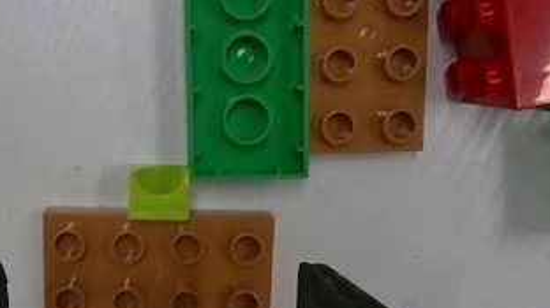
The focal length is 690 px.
Physically, between the tiny yellow-green brick at (163, 189) and the orange plate at (159, 266), the wider object is the orange plate.
Carrying the orange plate at (159, 266) to the green plate at (245, 53) means a horizontal move to the right in the frame.
The tiny yellow-green brick at (163, 189) is offset from the orange plate at (159, 266), in the camera's directions, by 0.00 m right, 0.02 m up and 0.01 m back.
